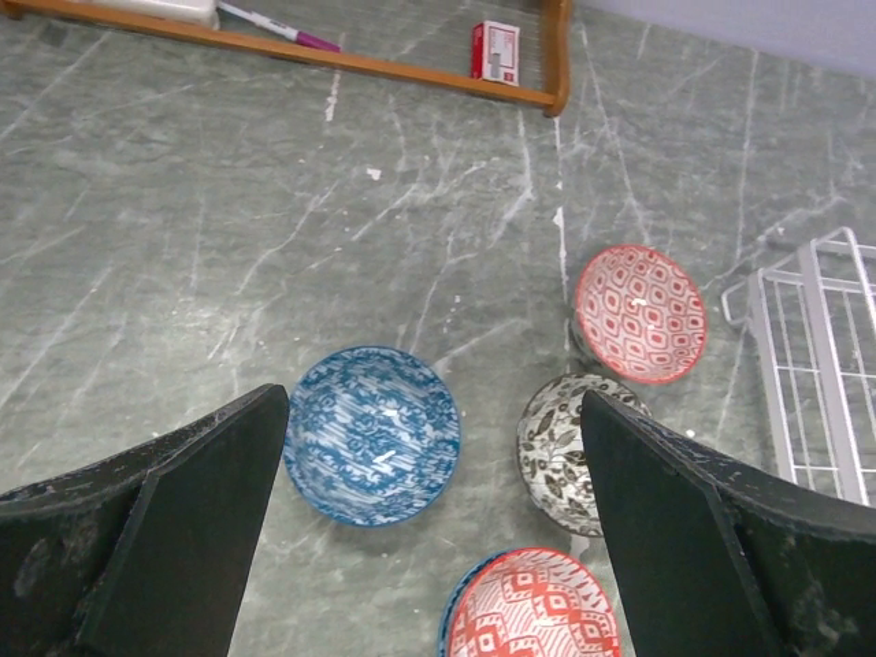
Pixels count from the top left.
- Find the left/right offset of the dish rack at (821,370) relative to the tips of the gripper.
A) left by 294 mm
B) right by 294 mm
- B
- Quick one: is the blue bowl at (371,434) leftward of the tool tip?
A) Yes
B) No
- A
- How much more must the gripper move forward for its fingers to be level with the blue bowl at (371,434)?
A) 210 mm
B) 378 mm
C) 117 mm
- C
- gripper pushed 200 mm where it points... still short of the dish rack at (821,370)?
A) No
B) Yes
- A
